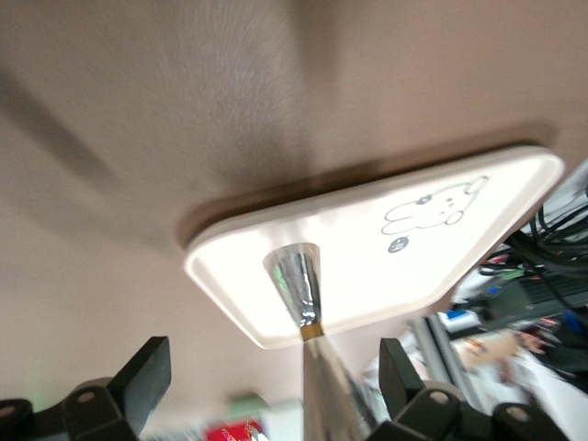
The distance from the camera to the spot at (509,19) is 4.7 inches.
The distance from the camera to the spot at (53,369) comes out to 13.8 inches.
The camera is separated from the spot at (348,401) by 6.8 inches.
The camera depth at the spot at (448,210) is 9.5 inches.
Seen from the camera, the spot at (70,84) lies at a depth of 4.0 inches.
